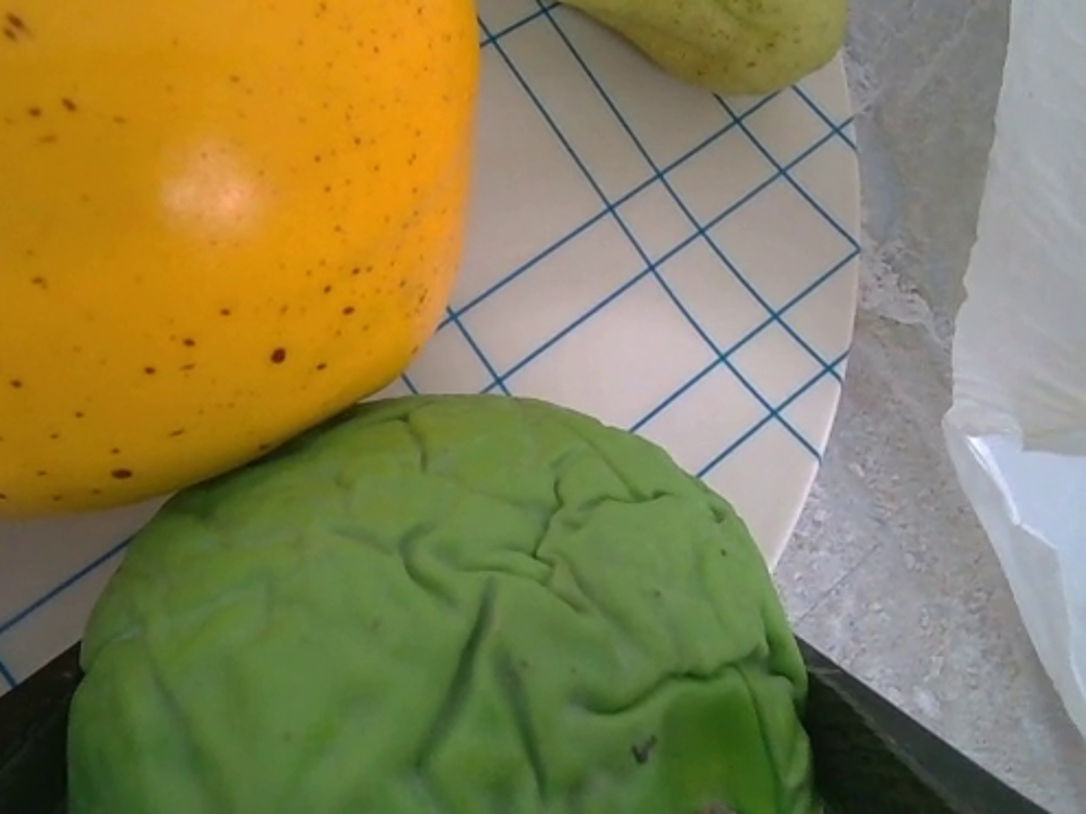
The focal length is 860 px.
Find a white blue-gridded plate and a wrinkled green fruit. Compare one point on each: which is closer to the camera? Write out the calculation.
White blue-gridded plate: at (668, 268), depth ≈ 14.9 cm
Wrinkled green fruit: at (428, 661), depth ≈ 6.7 cm
Depths: 6.7 < 14.9
Closer to the camera: wrinkled green fruit
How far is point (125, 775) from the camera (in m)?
0.065
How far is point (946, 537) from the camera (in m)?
0.162
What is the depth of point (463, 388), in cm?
13.6
